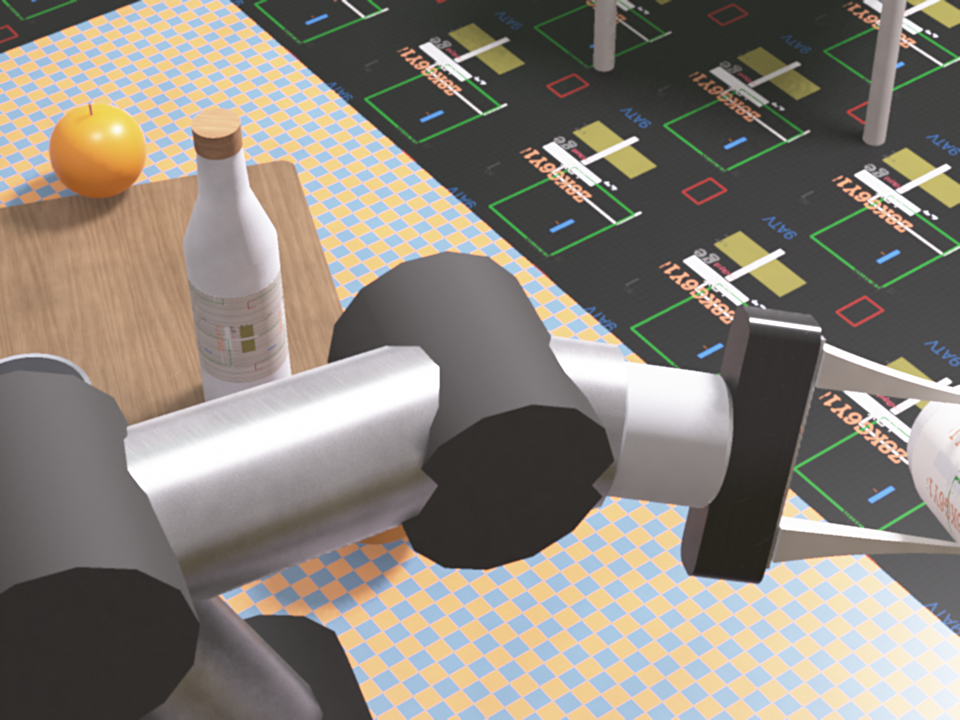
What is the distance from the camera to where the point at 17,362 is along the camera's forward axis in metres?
1.31

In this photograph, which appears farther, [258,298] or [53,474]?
[258,298]

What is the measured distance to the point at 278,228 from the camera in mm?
1554

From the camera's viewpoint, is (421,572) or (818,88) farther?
(818,88)

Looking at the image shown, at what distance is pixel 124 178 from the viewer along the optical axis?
1554mm

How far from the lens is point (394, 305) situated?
3.306 ft

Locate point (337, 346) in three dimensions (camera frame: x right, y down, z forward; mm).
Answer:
(-71, -7, 1032)

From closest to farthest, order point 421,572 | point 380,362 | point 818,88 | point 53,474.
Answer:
point 53,474 < point 380,362 < point 421,572 < point 818,88

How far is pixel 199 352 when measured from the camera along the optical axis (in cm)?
138.0

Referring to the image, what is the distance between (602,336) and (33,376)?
0.65m

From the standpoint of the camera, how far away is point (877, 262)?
2492 mm

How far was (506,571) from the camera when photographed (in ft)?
4.28

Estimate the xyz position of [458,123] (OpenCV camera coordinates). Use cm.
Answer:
(-2.8, -30.8, 270.4)

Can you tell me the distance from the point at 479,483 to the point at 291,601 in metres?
0.35

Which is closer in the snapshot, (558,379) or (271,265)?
(558,379)

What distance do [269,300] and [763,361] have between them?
0.43 m

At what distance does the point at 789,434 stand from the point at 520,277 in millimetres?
508

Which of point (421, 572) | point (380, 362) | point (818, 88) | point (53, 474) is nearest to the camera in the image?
point (53, 474)

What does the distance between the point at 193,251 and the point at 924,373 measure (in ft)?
4.09

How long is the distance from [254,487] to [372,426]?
71 mm

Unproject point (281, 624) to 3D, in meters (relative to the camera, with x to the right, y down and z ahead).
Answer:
(-0.098, 0.131, 1.026)

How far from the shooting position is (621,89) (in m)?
2.75

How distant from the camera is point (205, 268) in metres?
1.31
